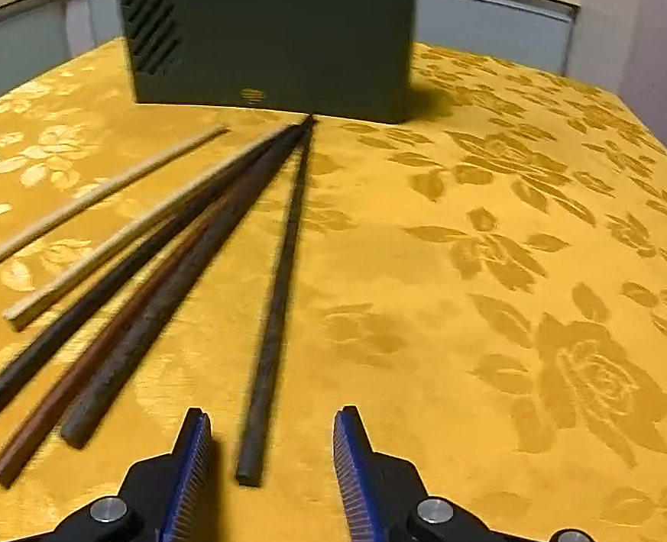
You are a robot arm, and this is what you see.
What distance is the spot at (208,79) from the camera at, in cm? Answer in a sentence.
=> The spot at (208,79) appears at a camera distance of 30.7 cm.
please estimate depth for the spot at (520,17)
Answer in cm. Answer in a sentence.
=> The depth of the spot at (520,17) is 81.6 cm.
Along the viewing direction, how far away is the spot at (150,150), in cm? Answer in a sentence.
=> The z-distance from the camera to the spot at (150,150) is 26.1 cm.
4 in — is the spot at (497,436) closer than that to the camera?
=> No.
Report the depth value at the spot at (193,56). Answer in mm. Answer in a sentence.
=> The camera sees the spot at (193,56) at a depth of 296 mm.
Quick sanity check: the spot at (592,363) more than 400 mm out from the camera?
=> No.
